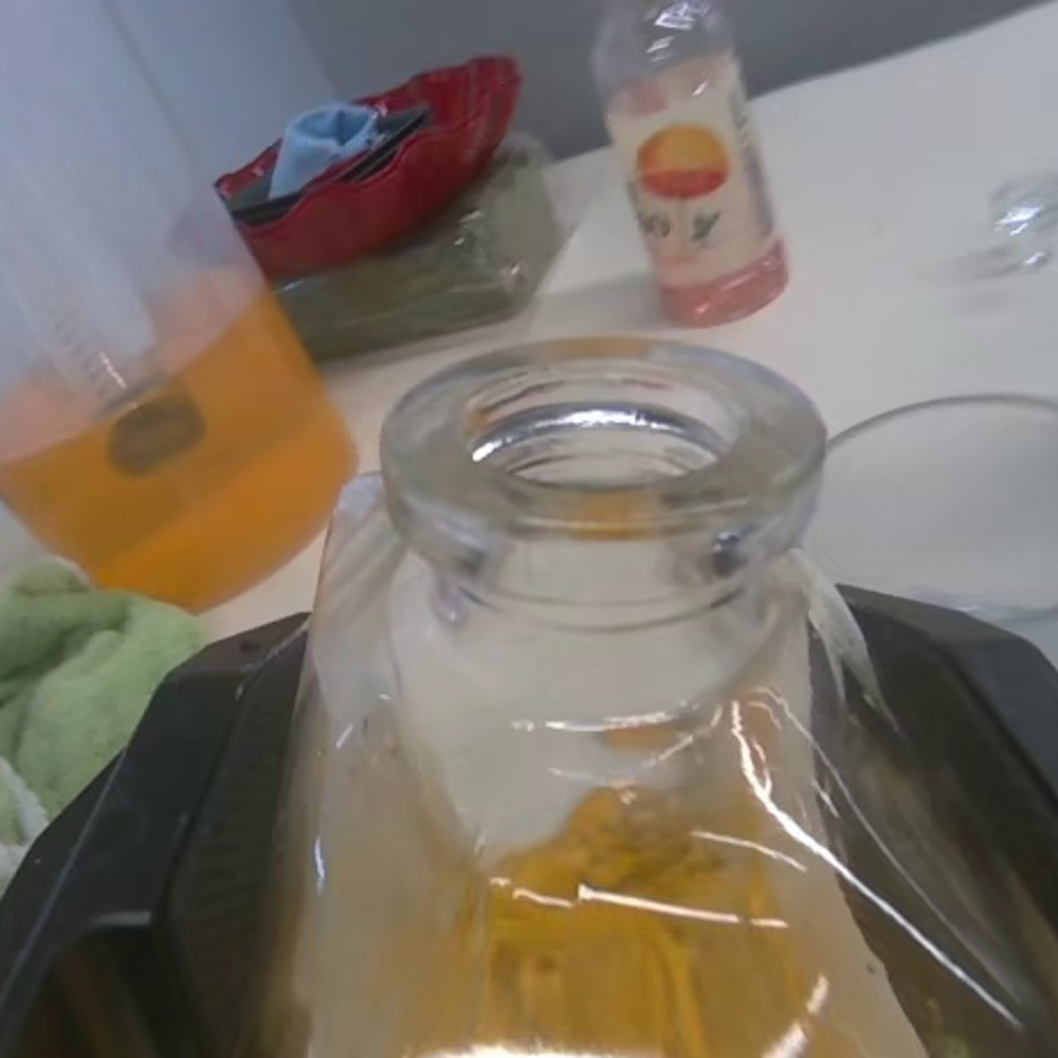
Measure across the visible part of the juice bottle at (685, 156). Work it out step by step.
Real size: about 5.5 cm
Edge pixels: (628, 171), (754, 140)
Size in pixels = sqrt((754 - 628)^2 + (171 - 140)^2) = 130 px
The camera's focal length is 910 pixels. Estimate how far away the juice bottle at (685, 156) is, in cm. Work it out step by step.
Distance from the camera = focal length * real size / size in pixels = 910 * 5.5 / 130 = 38.5 cm
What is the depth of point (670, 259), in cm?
42.4
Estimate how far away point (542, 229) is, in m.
0.538
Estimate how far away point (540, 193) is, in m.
0.539
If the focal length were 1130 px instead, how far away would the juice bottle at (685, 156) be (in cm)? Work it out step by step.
Distance from the camera = focal length * real size / size in pixels = 1130 * 5.5 / 130 = 47.8 cm
